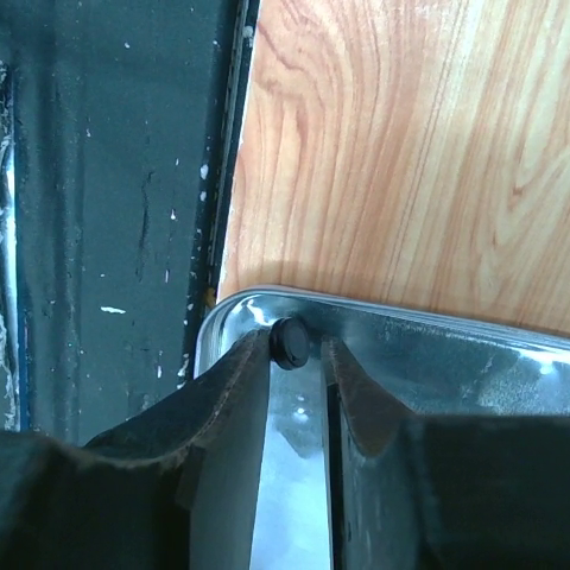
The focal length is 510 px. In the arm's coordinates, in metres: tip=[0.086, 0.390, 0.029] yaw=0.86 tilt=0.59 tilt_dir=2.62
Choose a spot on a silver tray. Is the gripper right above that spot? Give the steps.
Silver tray: at (456, 365)
Spot straight below the gripper: (294, 340)
Error right in the image ≈ 0.049 m
Error up in the image ≈ -0.009 m
Image right, in the arm's axes = (cos(yaw), sin(yaw)) = (cos(0.86), sin(0.86)) = (0.652, 0.758)
Image up, in the arm's axes = (-sin(yaw), cos(yaw)) = (-0.758, 0.652)
Move = error right × image right + error up × image up = 0.049 × (0.652, 0.758) + (-0.009) × (-0.758, 0.652) = (0.039, 0.031) m
New position = tip + move = (0.086, 0.390) + (0.039, 0.031) = (0.125, 0.421) m
Distance to move = √(0.039² + 0.031²) = 0.050 m
Lined up (within 0.02 m)? 0.050 ≥ 0.02, so no
